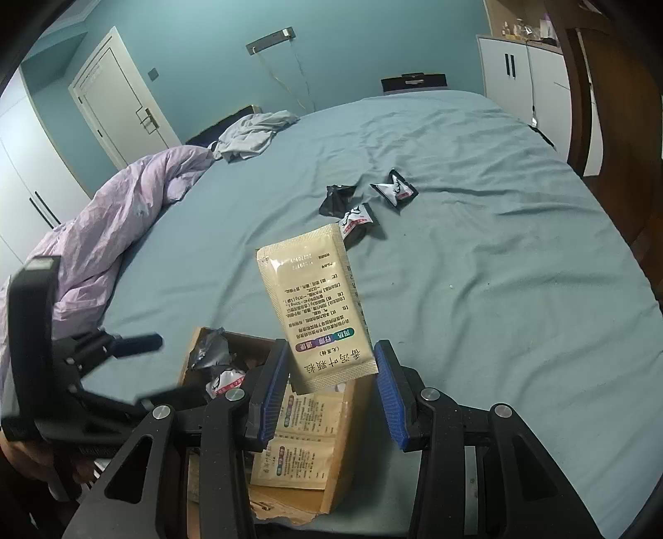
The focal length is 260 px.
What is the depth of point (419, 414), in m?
0.07
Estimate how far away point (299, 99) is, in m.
1.45
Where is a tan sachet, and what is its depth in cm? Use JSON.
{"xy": [307, 275], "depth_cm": 11.7}
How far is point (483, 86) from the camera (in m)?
1.13
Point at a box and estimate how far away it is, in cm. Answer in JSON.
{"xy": [342, 470], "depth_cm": 14.5}
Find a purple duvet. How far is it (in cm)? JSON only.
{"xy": [153, 180], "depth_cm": 64.0}
